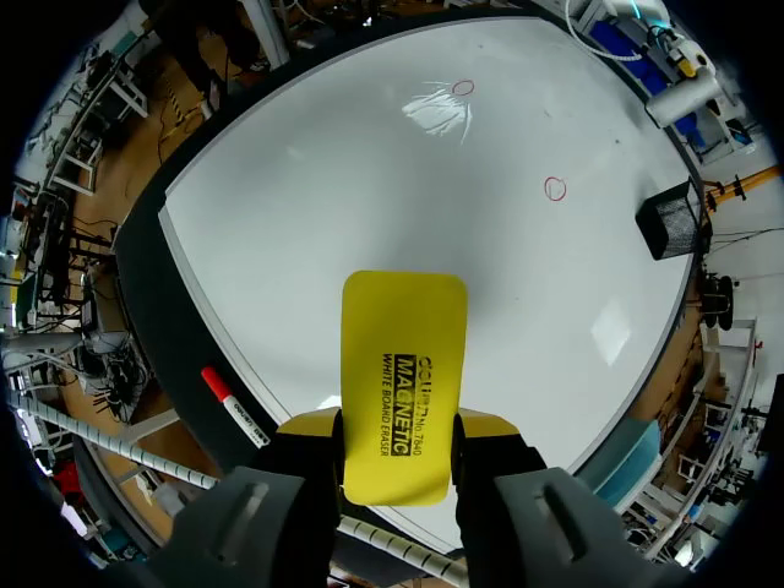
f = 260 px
If the photo were cut vertically halfway between the marker at (251, 429) and the yellow eraser at (404, 319), would the yellow eraser at (404, 319) be on the left or right piece?
Right
If the aim is to nudge the yellow eraser at (404, 319) so it ends up nearer the marker at (251, 429), should the gripper contact the yellow eraser at (404, 319) on its right or left side from the camera's perspective?
Right
